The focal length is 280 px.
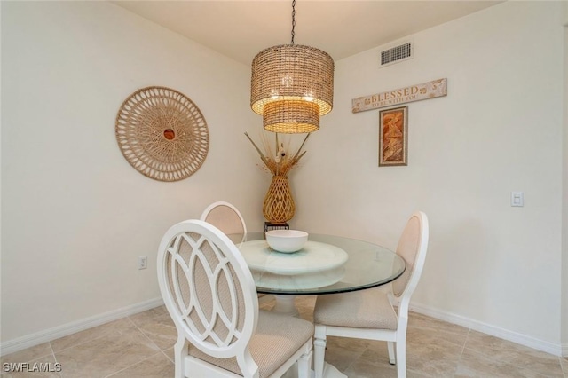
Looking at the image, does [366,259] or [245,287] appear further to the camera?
[366,259]

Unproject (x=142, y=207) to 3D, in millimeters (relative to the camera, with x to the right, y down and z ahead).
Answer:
(-1185, 152, 2336)

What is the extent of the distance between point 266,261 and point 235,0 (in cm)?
187

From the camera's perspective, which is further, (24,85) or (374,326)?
(24,85)

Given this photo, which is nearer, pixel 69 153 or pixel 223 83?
pixel 69 153

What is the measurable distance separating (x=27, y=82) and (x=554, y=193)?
11.3ft

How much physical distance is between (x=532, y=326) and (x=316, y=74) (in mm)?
2190

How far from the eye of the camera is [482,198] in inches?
82.2

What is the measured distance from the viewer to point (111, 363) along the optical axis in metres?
1.64

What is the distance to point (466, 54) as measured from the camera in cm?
216

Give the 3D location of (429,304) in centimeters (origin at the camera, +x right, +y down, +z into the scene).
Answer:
(122, 97, 234)

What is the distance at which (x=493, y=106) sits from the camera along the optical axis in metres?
2.04

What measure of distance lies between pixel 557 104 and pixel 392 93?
1109 mm

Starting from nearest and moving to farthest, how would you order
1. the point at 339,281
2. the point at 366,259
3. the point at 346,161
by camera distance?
the point at 339,281, the point at 366,259, the point at 346,161

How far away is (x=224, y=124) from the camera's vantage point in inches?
116

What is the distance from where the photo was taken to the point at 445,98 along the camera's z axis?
226 cm

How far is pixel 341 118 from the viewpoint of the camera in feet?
9.50

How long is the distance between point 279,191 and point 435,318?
178cm

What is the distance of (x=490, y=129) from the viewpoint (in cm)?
205

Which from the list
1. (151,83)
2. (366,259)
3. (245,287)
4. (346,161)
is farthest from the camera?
(346,161)

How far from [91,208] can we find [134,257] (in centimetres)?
52

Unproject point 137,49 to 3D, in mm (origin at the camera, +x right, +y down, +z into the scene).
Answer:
(-1202, -1143, 2283)

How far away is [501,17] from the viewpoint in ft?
6.60
